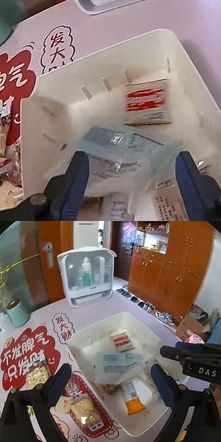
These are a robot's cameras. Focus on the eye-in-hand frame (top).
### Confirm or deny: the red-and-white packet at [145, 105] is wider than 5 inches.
No

